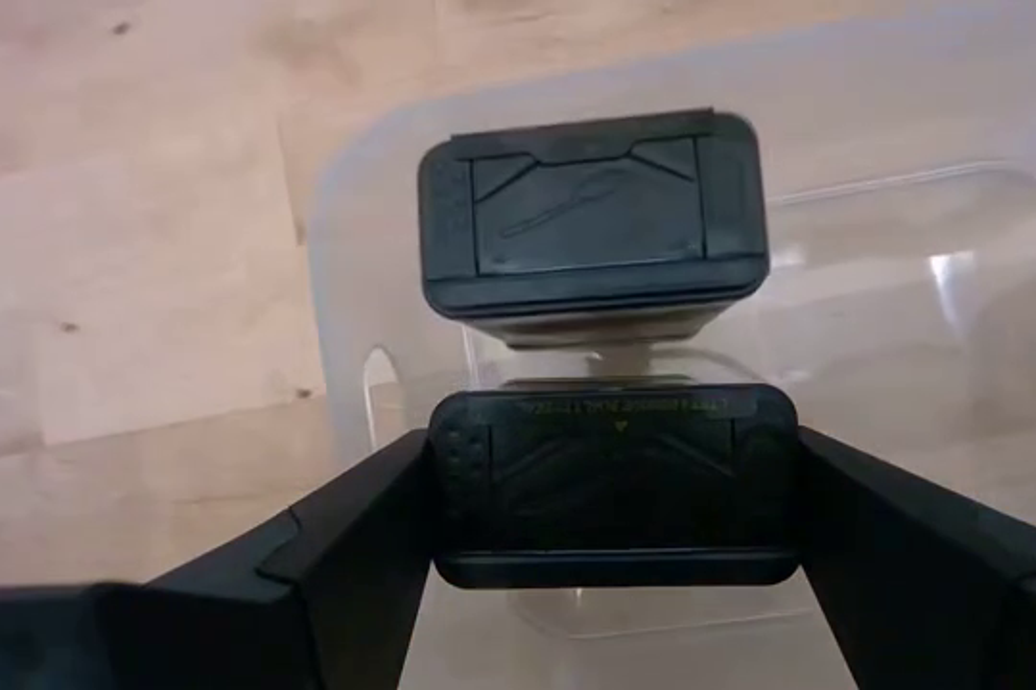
### Quick one: is the black boxy spice tin under 2 inches wide? Write 1 for yes and 0 for no.
1

### Could you tell me how long the black boxy spice tin is in the real world? Round it. Say it as you would aloud.
Two inches.

### Give an estimate of the overall length of the lid. Round it. Say it as you would aloud.
Two inches.

### I'd like to know the width of the lid. Round it. Say it as you would aloud.
One inch.

### Camera-to-black boxy spice tin range? Round it. Say it as you would aloud.
Four inches.

### At what distance from the camera does the lid appear? Round it. Say it as you would aloud.
Four inches.

